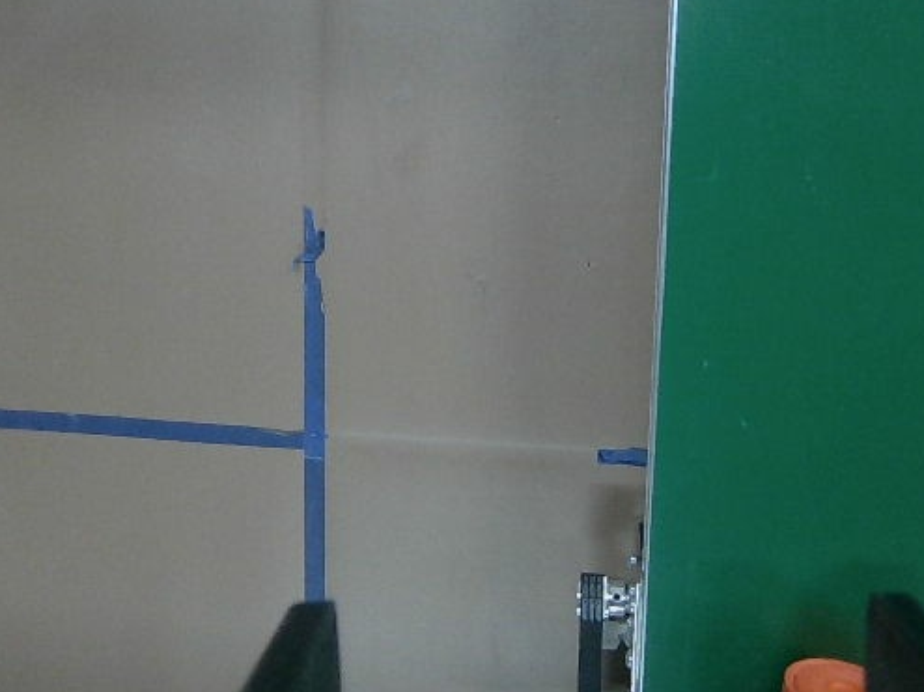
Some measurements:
the orange cylinder depth along approach from fingertips (millimeters): 157
the orange cylinder horizontal side vs hand: right
Cam-frame end effector up/down to face the orange cylinder: down
